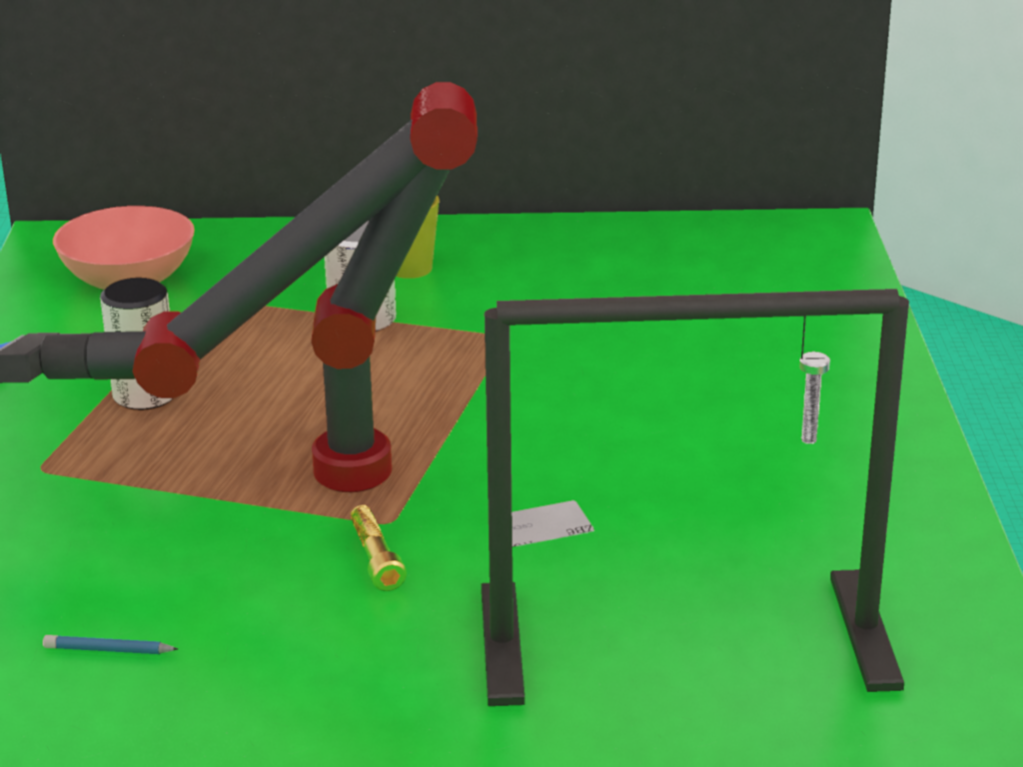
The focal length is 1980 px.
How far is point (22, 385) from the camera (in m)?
2.06
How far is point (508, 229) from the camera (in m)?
2.39
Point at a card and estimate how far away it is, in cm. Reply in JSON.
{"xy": [548, 523], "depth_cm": 182.4}
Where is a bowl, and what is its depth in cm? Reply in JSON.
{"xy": [124, 244], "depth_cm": 232.3}
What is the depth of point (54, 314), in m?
2.21
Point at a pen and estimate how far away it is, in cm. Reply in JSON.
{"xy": [106, 644], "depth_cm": 165.6}
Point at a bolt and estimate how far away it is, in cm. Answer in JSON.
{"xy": [812, 392], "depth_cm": 154.9}
